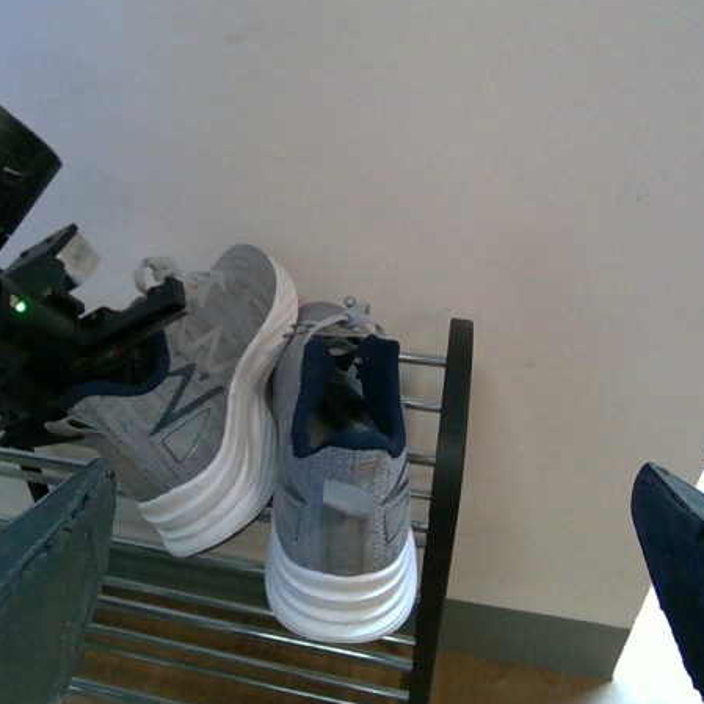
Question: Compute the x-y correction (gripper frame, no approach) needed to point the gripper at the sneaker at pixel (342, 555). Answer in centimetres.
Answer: right by 0.1 / down by 18.5

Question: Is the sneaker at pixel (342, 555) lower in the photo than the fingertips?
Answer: yes

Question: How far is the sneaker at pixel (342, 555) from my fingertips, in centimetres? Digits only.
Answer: 23.4

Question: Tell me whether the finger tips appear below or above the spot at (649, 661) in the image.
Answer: above

